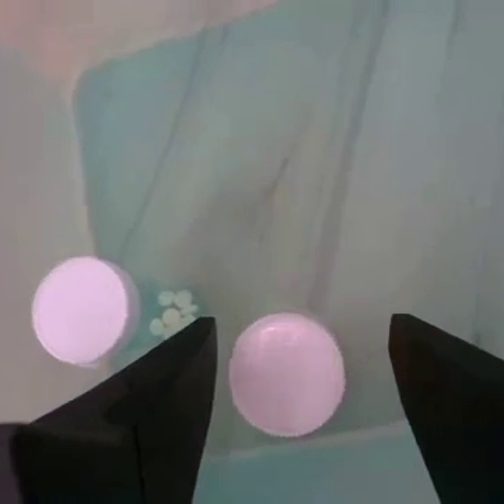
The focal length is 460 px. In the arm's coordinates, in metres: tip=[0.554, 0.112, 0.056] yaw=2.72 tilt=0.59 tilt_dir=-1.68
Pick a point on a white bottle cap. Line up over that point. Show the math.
White bottle cap: pixel (287, 371)
Where the gripper would land: (300, 335)
Offset right in the image ≈ -0.001 m
Offset up in the image ≈ -0.008 m
Image right, in the arm's axes = (cos(yaw), sin(yaw)) = (cos(2.72), sin(2.72)) = (-0.912, 0.409)
Image up, in the arm's axes = (-sin(yaw), cos(yaw)) = (-0.409, -0.912)
Move = offset right · image right + offset up · image up = -0.001 · (-0.912, 0.409) + (-0.008) · (-0.409, -0.912) = (0.004, 0.007) m
New position = tip + move = (0.554, 0.112) + (0.004, 0.007) = (0.558, 0.119) m
Distance to move = √(0.004² + 0.007²) = 0.008 m
Lined up before moving (within 0.02 m)? 0.008 < 0.02, so yes
